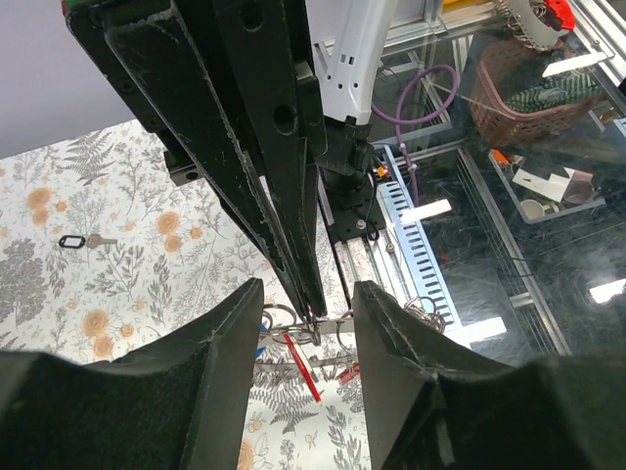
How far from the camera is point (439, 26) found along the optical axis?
2.339 feet

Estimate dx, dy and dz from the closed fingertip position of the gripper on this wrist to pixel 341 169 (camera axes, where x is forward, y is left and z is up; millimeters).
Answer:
(329, -37, 107)

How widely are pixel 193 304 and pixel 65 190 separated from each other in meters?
0.345

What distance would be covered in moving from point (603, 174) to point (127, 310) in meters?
0.725

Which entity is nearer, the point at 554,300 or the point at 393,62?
the point at 554,300

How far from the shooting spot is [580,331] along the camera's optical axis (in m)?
0.467

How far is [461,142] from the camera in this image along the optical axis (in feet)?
1.974

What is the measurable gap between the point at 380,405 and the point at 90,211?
689 mm

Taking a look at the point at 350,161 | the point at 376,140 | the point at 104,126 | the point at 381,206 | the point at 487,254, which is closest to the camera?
the point at 350,161

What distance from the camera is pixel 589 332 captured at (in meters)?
0.465

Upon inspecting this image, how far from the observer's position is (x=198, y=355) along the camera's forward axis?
7.4 cm

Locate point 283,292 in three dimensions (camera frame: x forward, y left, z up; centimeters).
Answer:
(54.0, 4.6, -7.4)

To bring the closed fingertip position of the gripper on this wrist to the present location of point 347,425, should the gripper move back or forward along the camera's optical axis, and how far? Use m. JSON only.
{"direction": "forward", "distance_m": 0.311}

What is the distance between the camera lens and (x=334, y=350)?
1.638 ft

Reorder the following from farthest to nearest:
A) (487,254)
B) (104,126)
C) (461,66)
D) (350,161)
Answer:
(104,126)
(461,66)
(487,254)
(350,161)

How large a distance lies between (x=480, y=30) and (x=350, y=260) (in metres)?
0.510

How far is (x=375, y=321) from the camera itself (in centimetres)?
10.0

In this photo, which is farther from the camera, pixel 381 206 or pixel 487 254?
pixel 381 206

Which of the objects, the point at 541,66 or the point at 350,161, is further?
the point at 541,66

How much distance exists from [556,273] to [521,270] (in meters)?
0.043

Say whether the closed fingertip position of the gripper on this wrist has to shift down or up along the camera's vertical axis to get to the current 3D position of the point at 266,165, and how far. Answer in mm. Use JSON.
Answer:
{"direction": "up", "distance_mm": 45}

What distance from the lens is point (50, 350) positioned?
1.805 feet

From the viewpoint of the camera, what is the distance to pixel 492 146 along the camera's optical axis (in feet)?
1.940

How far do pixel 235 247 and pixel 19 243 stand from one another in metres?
0.385

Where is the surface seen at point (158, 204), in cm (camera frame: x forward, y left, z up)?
(63.0, 26.0, 6.0)

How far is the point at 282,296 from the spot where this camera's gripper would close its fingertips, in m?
0.396

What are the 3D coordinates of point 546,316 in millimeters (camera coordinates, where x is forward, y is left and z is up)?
(480, -294, -97)
